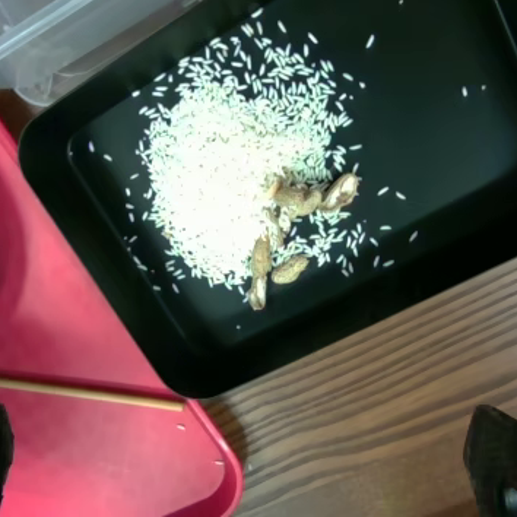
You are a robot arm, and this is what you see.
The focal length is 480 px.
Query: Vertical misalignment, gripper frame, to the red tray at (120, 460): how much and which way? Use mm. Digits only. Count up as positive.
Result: -217
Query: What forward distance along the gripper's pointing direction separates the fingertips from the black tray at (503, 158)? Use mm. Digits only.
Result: 193
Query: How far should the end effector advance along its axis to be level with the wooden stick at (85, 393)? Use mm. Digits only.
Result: 192
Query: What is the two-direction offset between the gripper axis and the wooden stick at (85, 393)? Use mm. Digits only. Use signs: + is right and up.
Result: [-110, -159]
